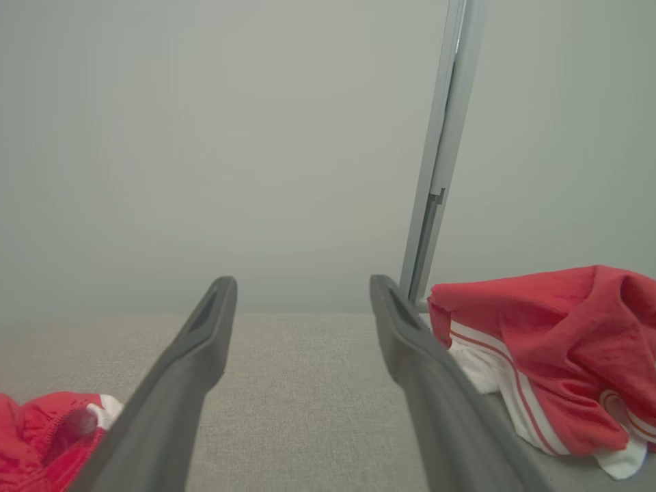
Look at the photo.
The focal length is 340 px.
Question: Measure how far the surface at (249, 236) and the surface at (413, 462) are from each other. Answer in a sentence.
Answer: The Euclidean distance from the surface at (249, 236) to the surface at (413, 462) measures 50.9 cm.

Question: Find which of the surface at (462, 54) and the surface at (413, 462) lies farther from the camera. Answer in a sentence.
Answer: Of the surface at (462, 54) and the surface at (413, 462), the one sitting further away is the surface at (462, 54).

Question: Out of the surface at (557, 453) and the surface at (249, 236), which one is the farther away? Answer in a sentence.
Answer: Comparing how far the surface at (557, 453) and the surface at (249, 236) are from the camera, the farther is the surface at (249, 236).

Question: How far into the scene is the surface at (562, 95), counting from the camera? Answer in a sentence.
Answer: From the lens, the surface at (562, 95) is about 68.4 cm away.

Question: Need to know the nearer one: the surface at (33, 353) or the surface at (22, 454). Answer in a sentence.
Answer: Of the surface at (33, 353) and the surface at (22, 454), the lower depth value goes to the surface at (22, 454).

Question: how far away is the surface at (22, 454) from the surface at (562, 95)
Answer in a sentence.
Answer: Between the surface at (562, 95) and the surface at (22, 454), the distance is 91.5 cm.

